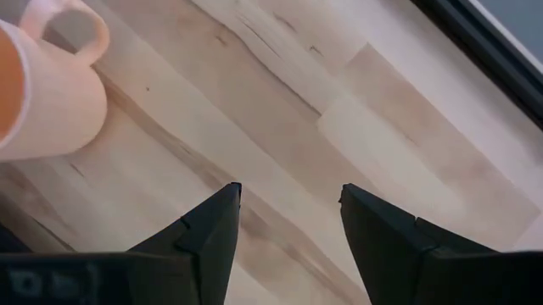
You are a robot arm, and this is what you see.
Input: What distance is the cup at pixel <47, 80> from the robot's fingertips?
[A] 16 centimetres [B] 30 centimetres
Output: A
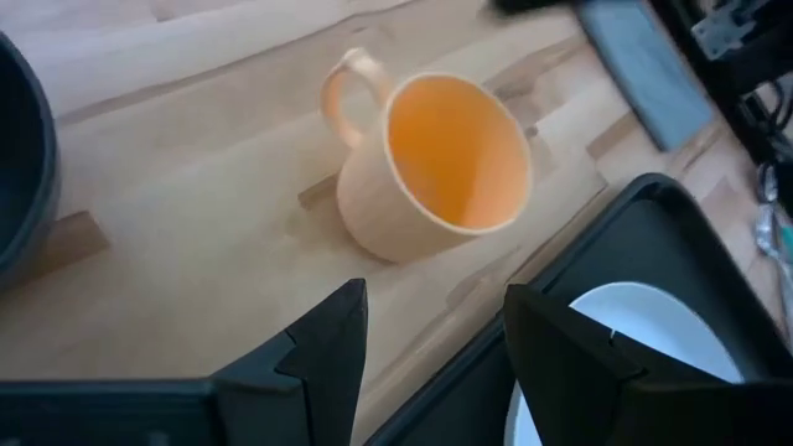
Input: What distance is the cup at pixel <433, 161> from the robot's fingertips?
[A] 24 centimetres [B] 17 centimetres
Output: B
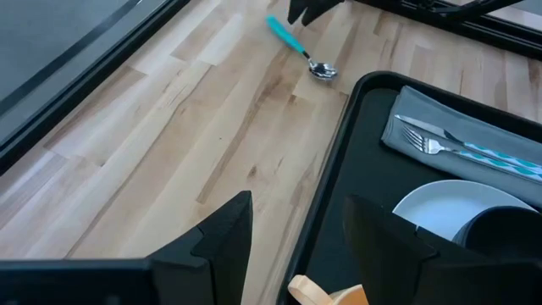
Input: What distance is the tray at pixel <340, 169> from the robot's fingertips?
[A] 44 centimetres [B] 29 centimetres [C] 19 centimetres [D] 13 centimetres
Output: B
